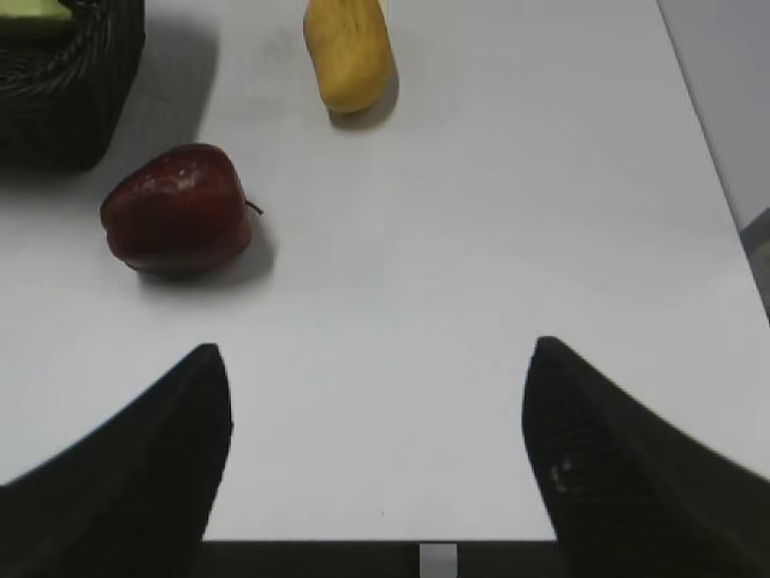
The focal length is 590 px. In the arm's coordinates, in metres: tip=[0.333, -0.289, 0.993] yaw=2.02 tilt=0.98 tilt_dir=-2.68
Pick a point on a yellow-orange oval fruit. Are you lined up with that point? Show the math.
Yellow-orange oval fruit: at (348, 52)
Spot straight below the gripper: (383, 533)
Offset right in the image ≈ -0.020 m
Offset up in the image ≈ 0.284 m
Image right, in the arm's axes = (cos(yaw), sin(yaw)) = (cos(2.02), sin(2.02)) = (-0.434, 0.901)
Image up, in the arm's axes = (-sin(yaw), cos(yaw)) = (-0.901, -0.434)
Move = offset right · image right + offset up · image up = -0.020 · (-0.434, 0.901) + 0.284 · (-0.901, -0.434) = (-0.247, -0.141) m
Target = tip + move = (0.333, -0.289) + (-0.247, -0.141) = (0.086, -0.430) m
Distance to move = √((-0.247)² + (-0.141)²) = 0.284 m
Lined up (within 0.02 m)? 0.284 ≥ 0.02, so no
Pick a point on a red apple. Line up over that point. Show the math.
Red apple: at (178, 208)
Spot straight below the gripper: (383, 533)
Offset right in the image ≈ -0.105 m
Offset up in the image ≈ 0.147 m
Image right, in the arm's axes = (cos(yaw), sin(yaw)) = (cos(2.02), sin(2.02)) = (-0.434, 0.901)
Image up, in the arm's axes = (-sin(yaw), cos(yaw)) = (-0.901, -0.434)
Move = offset right · image right + offset up · image up = -0.105 · (-0.434, 0.901) + 0.147 · (-0.901, -0.434) = (-0.087, -0.158) m
Target = tip + move = (0.333, -0.289) + (-0.087, -0.158) = (0.246, -0.447) m
Distance to move = √((-0.087)² + (-0.158)²) = 0.180 m
Lined up before the move (within 0.02 m)? 0.180 ≥ 0.02, so no
